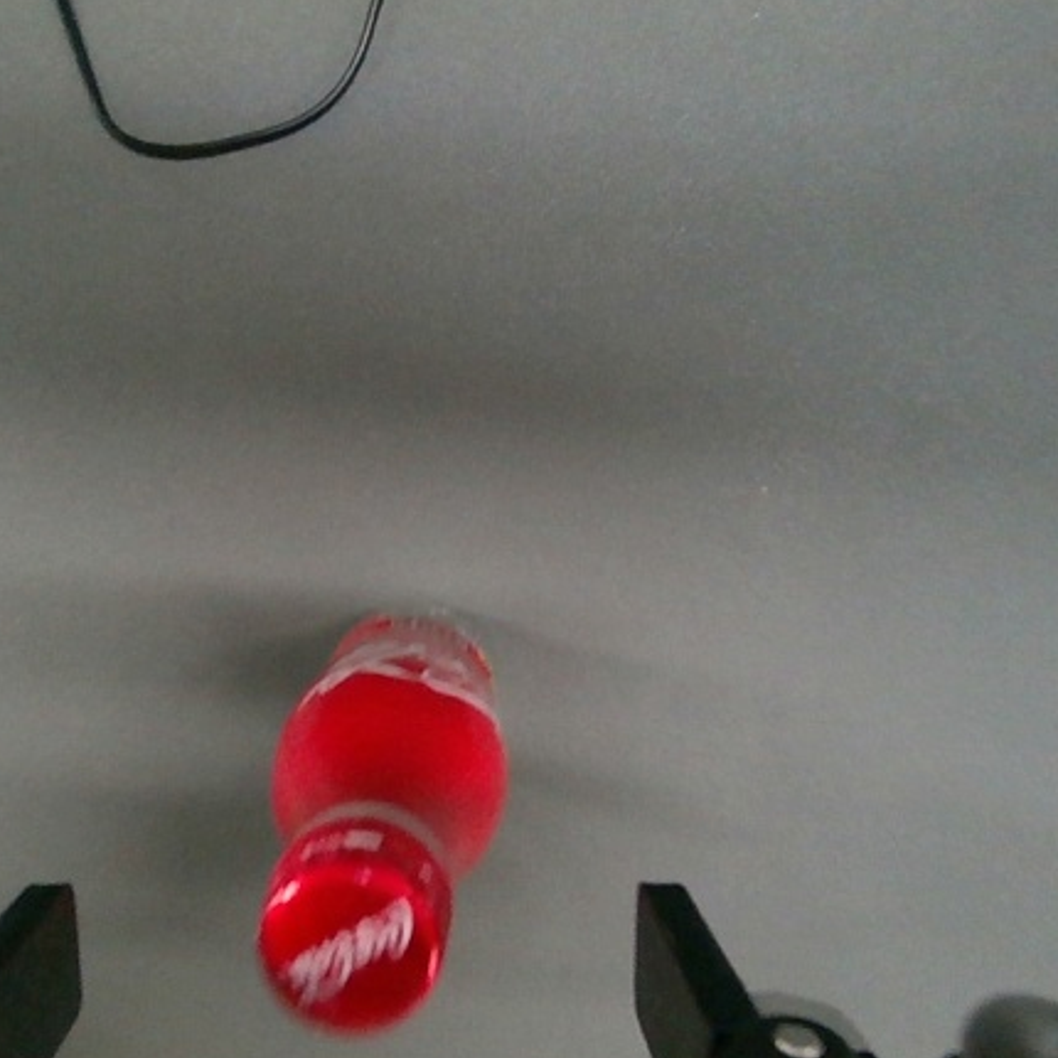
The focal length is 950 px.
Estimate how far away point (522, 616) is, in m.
0.305
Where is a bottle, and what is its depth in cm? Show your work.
Position in the image: (389, 766)
Endpoints: (275, 814), (493, 834)
Apparent size = sqrt((493 - 275)^2 + (834 - 814)^2) = 219 px
Real size: about 4.4 cm
Depth = focal length * real size / apparent size = 950 * 4.4 / 219 = 19.1 cm
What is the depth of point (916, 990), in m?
0.311
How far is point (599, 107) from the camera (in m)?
0.290
